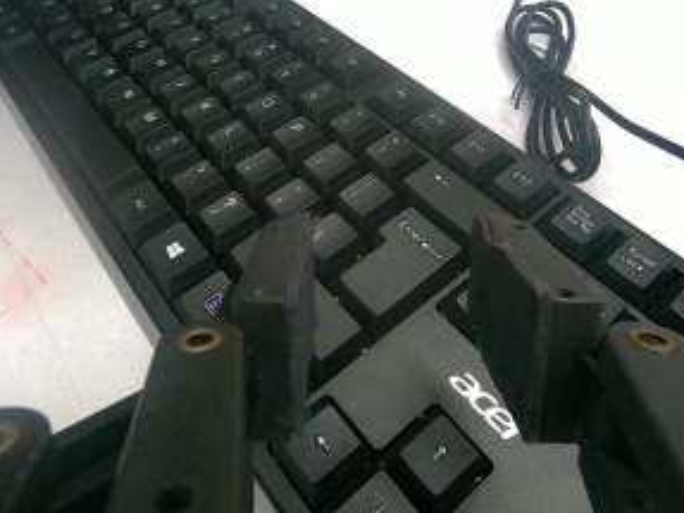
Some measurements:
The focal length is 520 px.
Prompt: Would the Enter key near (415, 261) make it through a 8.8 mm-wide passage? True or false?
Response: false

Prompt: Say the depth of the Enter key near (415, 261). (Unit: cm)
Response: 15 cm

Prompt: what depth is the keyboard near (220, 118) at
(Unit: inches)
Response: 8 in

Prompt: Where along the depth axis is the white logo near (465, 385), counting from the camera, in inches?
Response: 5 in

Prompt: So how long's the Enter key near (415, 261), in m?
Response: 0.03 m

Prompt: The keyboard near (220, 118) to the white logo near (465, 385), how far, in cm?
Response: 13 cm

